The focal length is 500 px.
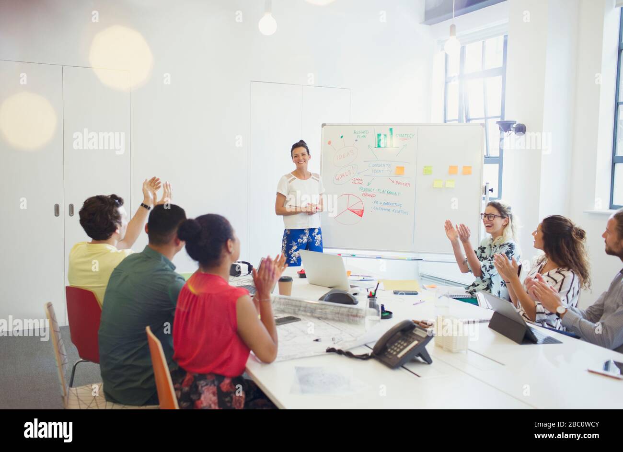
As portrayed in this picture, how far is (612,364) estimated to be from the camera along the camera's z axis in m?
1.82

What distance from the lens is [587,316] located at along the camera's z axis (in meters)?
2.41

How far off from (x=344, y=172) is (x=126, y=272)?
121 inches

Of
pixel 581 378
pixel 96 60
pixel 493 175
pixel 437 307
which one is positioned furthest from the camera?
pixel 493 175

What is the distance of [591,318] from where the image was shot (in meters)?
2.40

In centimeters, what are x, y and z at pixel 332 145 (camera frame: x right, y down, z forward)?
(20, -78, 488)

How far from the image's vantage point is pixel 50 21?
14.8 feet

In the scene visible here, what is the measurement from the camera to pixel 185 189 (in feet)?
16.8

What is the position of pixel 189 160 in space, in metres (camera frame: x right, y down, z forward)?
(-1.25, -0.67, 5.11)

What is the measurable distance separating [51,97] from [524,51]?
4479 millimetres

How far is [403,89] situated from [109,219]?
4.58 meters

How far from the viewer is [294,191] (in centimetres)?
460

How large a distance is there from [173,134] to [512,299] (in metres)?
3.58

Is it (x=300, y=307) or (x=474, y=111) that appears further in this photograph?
(x=474, y=111)

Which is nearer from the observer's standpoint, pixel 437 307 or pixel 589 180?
pixel 437 307

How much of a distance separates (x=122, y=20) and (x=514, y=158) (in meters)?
4.04

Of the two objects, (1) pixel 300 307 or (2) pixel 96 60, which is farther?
(2) pixel 96 60

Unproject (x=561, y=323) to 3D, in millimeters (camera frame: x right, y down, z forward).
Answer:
(1213, 472, 2424)

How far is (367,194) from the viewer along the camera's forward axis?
4793mm

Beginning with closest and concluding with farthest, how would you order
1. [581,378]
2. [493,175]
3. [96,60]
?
[581,378] < [96,60] < [493,175]

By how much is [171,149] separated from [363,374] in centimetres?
387

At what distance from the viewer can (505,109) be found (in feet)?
16.7

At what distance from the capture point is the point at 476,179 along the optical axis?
4.61 meters
